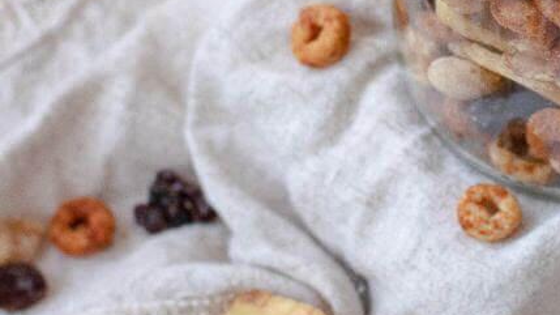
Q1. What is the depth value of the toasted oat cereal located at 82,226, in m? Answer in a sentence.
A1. The camera is 0.486 m from the toasted oat cereal located at 82,226.

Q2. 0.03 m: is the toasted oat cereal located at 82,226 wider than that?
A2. no

